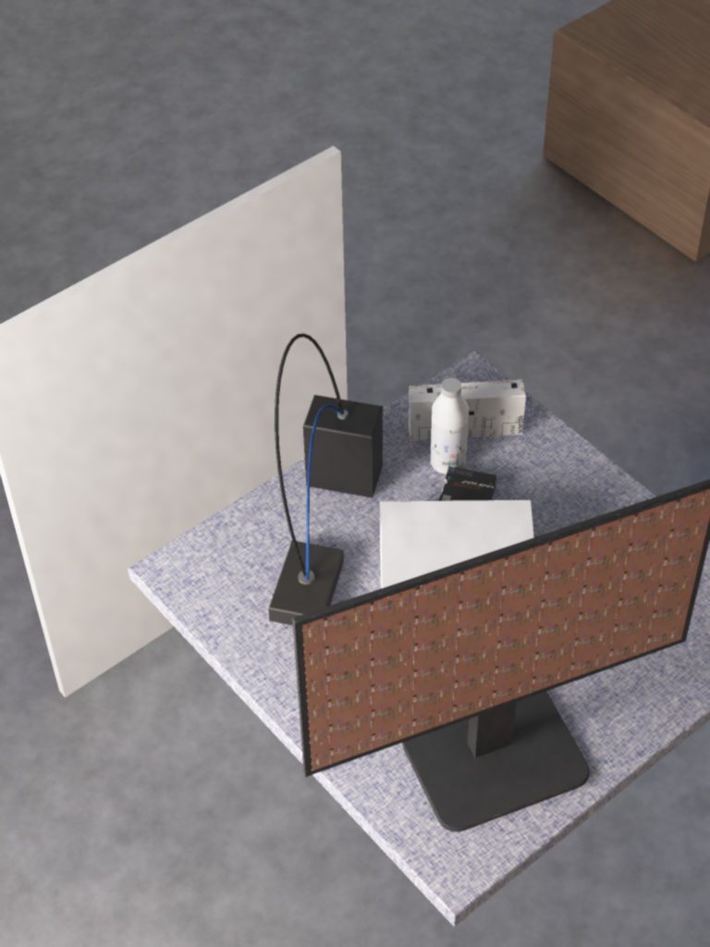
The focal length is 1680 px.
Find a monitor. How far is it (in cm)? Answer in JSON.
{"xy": [497, 655], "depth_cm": 207.8}
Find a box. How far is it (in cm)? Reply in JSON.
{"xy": [483, 403], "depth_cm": 260.3}
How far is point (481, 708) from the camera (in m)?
2.160
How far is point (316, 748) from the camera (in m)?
2.074
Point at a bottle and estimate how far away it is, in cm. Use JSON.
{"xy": [449, 427], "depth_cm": 253.1}
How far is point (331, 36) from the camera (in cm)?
466.3
